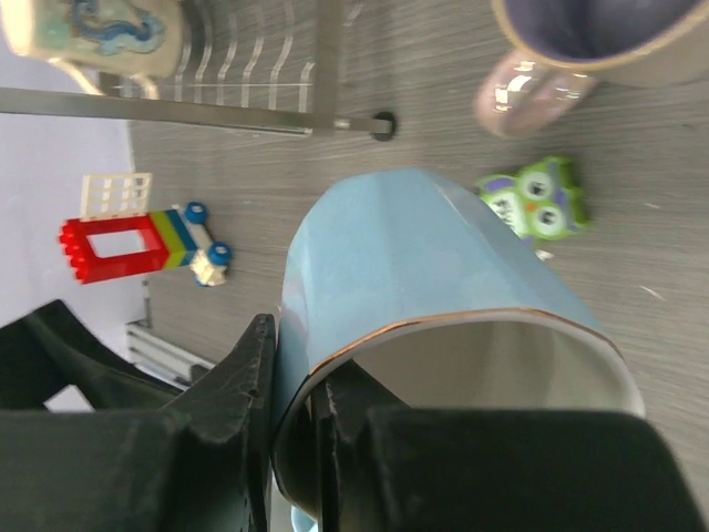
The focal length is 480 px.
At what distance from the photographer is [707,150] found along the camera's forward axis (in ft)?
0.889

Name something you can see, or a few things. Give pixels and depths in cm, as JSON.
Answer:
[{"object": "blue mug", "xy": [417, 243], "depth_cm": 12.2}]

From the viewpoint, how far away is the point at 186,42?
484 millimetres

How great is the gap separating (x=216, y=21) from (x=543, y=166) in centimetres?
38.5

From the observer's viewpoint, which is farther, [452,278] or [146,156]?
[146,156]

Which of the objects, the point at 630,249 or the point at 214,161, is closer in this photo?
the point at 630,249

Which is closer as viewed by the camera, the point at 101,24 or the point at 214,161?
the point at 101,24

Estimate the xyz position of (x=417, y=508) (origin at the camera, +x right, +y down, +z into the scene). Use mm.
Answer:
(4, 16, 32)

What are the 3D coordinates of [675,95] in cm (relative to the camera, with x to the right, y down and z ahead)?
(17.1, -9.1, 27.5)

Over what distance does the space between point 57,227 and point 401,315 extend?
0.745 m

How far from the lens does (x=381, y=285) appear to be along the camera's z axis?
10.7 centimetres

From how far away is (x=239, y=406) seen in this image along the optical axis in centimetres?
7.9

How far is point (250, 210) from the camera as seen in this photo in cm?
52.5

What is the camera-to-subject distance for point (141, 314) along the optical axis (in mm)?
774

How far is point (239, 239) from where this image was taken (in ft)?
1.795

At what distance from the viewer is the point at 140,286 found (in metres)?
0.757

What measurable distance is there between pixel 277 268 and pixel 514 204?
0.271 meters

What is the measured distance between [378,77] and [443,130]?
0.243ft
